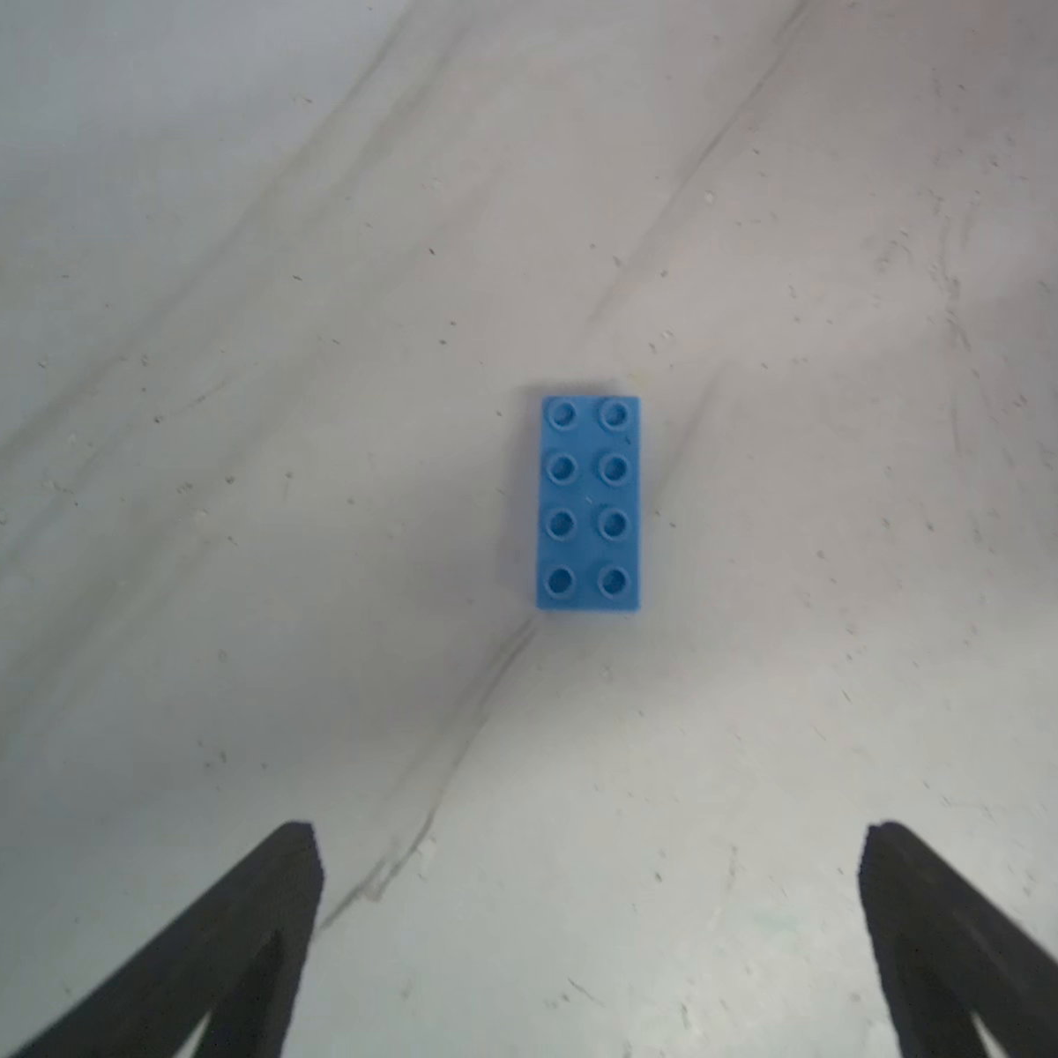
> Give me the width of the blue brick, please. Use meters. Digits only.
0.031
> what length is the blue brick
Use meters. Digits only.
0.063
> What's the camera's distance to the blue brick? Use meters. Digits only.
0.187
